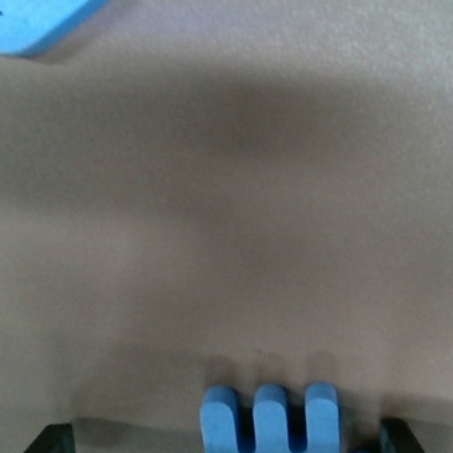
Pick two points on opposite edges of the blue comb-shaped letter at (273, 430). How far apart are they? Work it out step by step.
Real size ~ 3.6 cm
Endpoints: (201, 433), (341, 428)
Size in pixels = sqrt((341 - 201)**2 + (433 - 428)**2) = 140 px
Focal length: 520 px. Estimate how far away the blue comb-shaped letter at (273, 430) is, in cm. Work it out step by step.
Depth = focal length * real size / size in pixels = 520 * 3.6 / 140 = 13.4 cm
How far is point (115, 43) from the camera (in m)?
0.116
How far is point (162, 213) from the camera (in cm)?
12.6
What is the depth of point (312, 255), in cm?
12.7
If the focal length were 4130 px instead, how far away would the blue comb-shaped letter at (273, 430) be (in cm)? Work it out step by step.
Depth = focal length * real size / size in pixels = 4130 * 3.6 / 140 = 106.2 cm
